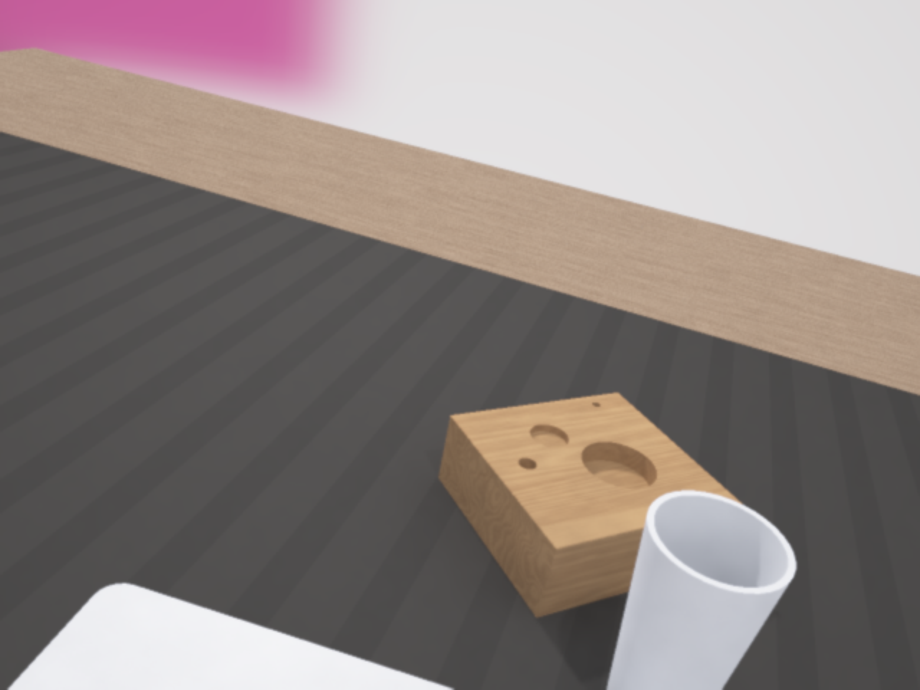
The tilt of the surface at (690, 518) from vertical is 5°.
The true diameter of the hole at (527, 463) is 1.2 centimetres.
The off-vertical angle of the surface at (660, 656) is 5°.
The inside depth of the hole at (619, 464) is 1.5 centimetres.
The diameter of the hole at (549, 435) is 2.6 centimetres.
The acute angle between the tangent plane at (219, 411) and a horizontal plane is 0°.
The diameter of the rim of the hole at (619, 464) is 4.9 centimetres.
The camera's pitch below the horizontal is 27°.
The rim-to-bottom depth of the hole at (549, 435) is 0.6 centimetres.
